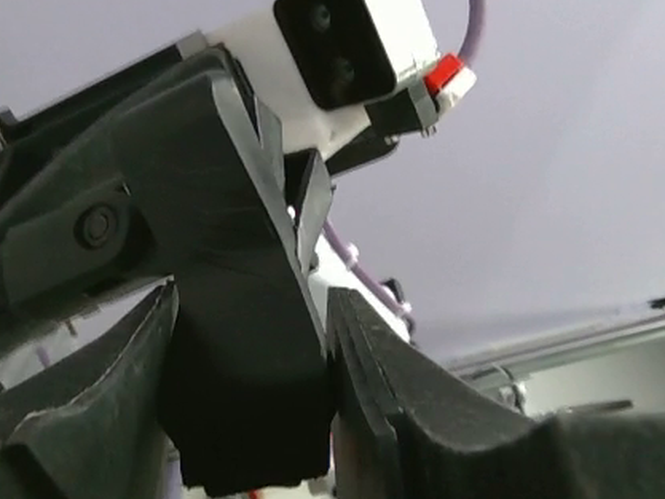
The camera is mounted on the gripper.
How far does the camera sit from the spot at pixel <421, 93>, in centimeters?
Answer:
About 19.8 cm
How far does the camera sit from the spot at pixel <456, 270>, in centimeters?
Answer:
About 88.4 cm
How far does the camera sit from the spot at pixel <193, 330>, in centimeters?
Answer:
About 12.0 cm
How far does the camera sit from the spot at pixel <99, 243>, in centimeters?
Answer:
About 13.4 cm
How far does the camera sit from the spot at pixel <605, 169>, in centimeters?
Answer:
About 84.0 cm
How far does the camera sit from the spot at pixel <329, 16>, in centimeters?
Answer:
About 18.8 cm
